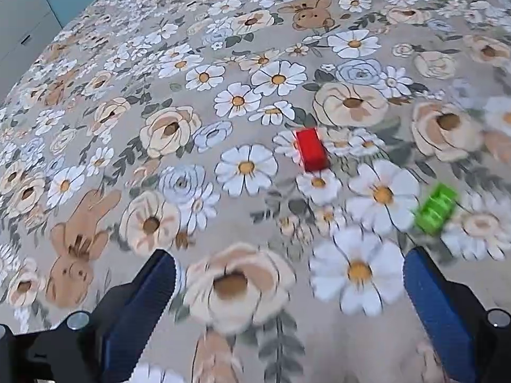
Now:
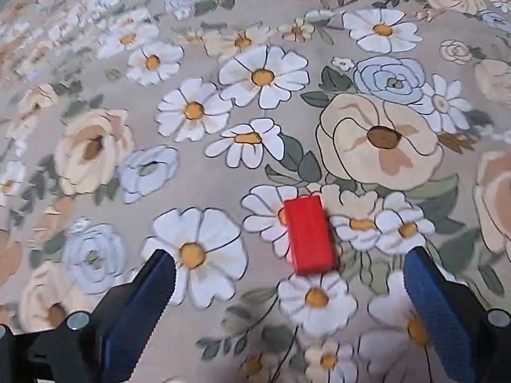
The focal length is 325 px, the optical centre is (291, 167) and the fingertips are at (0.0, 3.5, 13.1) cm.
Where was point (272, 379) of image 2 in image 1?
[295, 228]
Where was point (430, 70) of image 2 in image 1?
[385, 64]
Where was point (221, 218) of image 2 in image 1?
[261, 148]
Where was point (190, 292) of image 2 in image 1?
[245, 187]
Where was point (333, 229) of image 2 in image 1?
[324, 148]
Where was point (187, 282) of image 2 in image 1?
[243, 182]
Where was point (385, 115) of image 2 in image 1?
[354, 92]
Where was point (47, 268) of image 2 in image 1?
[144, 195]
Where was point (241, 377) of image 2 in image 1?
[277, 230]
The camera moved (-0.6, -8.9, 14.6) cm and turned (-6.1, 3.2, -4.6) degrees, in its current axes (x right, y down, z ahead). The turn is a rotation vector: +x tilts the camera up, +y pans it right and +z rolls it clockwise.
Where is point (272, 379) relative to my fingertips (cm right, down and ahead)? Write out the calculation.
Same point in image 1: (295, 228)
Lens distortion: too large to triangulate
Depth by eye ~ 14.3 cm
Right of the camera ~ -1.0 cm
Down from the camera ~ 11.0 cm
From the fingertips = (right, down, depth) - fingertips = (-1.0, 11.0, 14.3) - (0.0, 3.5, 13.1) = (-1.0, 7.5, 1.2) cm
Between the fingers? no
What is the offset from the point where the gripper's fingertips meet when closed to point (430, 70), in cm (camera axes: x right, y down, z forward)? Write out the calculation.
Same point in image 1: (385, 64)
Lens distortion: too large to triangulate
Depth by eye ~ 25.9 cm
Right of the camera ~ 12.2 cm
Down from the camera ~ -8.5 cm
From the fingertips = (right, down, depth) - fingertips = (12.2, -8.5, 25.9) - (0.0, 3.5, 13.1) = (12.2, -12.0, 12.8) cm
Between the fingers? no
